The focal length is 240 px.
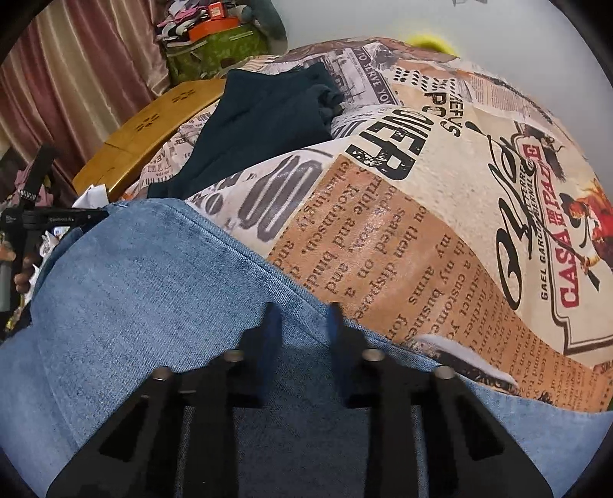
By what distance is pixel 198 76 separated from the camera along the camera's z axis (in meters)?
1.06

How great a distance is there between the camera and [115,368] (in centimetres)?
8.2

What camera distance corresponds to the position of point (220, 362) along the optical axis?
72mm

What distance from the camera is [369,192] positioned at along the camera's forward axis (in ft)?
0.43

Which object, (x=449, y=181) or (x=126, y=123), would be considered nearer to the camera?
(x=449, y=181)

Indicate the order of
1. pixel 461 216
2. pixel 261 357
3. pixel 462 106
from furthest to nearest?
1. pixel 462 106
2. pixel 461 216
3. pixel 261 357

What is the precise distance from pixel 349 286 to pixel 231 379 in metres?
0.08

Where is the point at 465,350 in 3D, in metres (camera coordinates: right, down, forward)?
(0.101, 0.059, 0.110)

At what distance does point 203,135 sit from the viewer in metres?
0.30

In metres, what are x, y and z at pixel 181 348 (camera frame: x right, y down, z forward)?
(-0.059, 0.047, 0.101)

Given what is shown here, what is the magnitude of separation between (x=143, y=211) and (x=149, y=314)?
0.09 metres

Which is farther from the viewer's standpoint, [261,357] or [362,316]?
[362,316]

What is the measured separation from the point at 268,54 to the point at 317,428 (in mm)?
1757

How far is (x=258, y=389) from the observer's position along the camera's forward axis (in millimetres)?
64

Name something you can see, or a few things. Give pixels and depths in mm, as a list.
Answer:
- bedspread (422, 238): 124 mm
- lap desk (153, 130): 430 mm

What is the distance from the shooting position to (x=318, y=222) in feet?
0.44

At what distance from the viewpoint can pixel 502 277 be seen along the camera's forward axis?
0.13 m

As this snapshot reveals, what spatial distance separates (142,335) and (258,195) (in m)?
0.10
